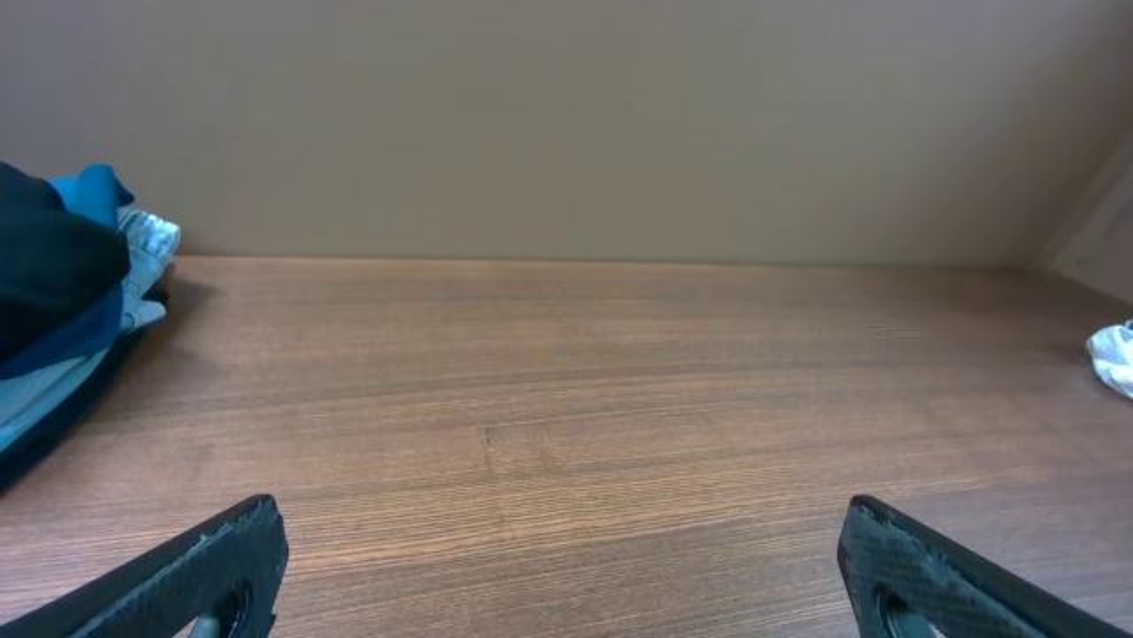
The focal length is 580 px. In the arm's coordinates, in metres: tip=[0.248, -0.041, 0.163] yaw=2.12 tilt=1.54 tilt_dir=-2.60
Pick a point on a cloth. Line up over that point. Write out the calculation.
Cloth: pixel (64, 257)
Spot straight below the gripper: below the picture
Offset right in the picture ≈ -0.277 m
Offset up in the picture ≈ 0.232 m
Picture right, in the arm's axes = (cos(yaw), sin(yaw)) = (cos(2.12), sin(2.12)) = (-0.522, 0.853)
Picture up, in the arm's axes = (-sin(yaw), cos(yaw)) = (-0.853, -0.522)
Move = offset right * picture right + offset up * picture up = -0.277 * (-0.522, 0.853) + 0.232 * (-0.853, -0.522) = (-0.053, -0.357) m
Target = tip + move = (0.248, -0.041) + (-0.053, -0.357) = (0.195, -0.398) m
Length of the move = sqrt((-0.053)^2 + (-0.357)^2) = 0.361 m
Lined up to begin with (within 0.02 m)? 0.361 >= 0.02, so no
